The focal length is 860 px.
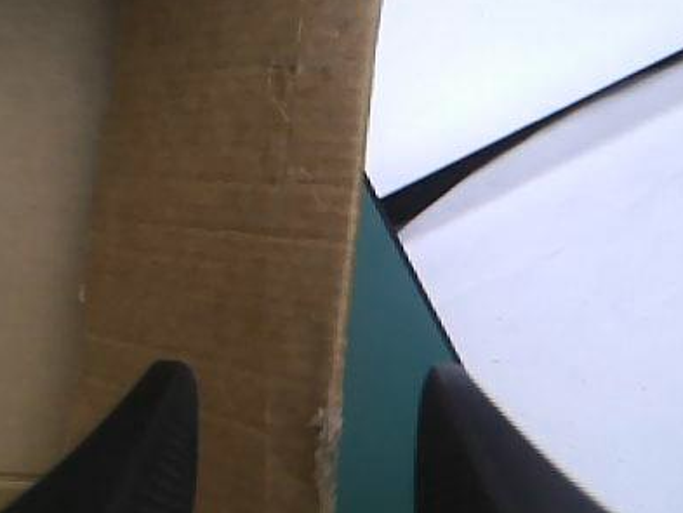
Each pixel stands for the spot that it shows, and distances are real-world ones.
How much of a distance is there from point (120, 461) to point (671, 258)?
0.306 m

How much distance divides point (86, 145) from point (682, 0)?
24.6 centimetres

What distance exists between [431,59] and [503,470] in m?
0.253

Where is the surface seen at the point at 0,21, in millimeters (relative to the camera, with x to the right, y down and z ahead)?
(-111, -77, 272)

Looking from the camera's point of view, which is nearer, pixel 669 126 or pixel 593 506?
pixel 593 506

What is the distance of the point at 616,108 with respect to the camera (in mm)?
347

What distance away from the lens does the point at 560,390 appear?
1.115 ft

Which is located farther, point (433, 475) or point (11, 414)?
point (11, 414)

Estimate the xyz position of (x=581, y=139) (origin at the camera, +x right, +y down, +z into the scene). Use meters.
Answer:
(0.094, -0.046, 0.343)

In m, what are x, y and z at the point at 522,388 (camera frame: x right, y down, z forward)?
(0.068, 0.050, 0.335)

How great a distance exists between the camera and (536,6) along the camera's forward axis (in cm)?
33.7

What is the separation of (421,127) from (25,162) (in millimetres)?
143

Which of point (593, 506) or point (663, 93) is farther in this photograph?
point (663, 93)

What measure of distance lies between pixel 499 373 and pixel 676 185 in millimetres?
107

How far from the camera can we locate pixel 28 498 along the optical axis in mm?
83

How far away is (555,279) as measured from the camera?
0.340 meters

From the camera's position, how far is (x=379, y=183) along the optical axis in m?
0.319

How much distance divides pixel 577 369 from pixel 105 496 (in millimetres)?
283

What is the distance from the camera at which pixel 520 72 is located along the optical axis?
0.335 metres

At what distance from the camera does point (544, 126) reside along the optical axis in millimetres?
338

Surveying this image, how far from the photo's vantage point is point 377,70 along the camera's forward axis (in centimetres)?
31.9
